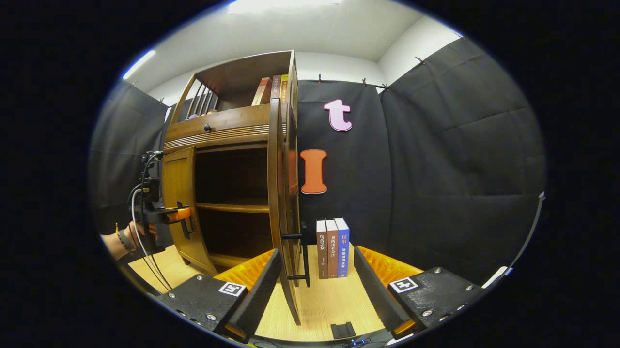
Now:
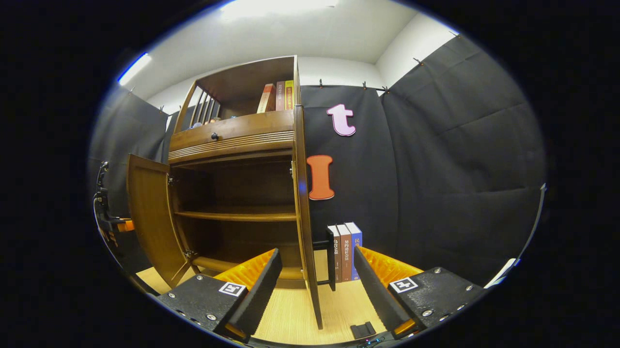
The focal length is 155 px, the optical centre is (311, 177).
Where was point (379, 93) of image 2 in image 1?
[378, 90]
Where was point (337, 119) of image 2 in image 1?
[334, 114]
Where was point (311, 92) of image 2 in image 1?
[309, 86]
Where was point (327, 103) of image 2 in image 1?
[324, 98]
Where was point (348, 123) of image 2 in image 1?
[344, 118]
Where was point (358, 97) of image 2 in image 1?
[356, 93]
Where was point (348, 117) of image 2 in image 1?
[344, 112]
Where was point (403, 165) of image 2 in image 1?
[399, 163]
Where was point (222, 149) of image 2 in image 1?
[215, 140]
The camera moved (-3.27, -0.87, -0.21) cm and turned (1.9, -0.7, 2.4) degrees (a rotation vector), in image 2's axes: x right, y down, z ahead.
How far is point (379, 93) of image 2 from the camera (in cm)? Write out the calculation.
In image 1: (378, 90)
Lens distortion: too large to triangulate
Depth ≈ 108.2 cm
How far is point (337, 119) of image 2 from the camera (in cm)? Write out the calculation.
In image 1: (334, 114)
Lens distortion: too large to triangulate
Depth ≈ 102.2 cm
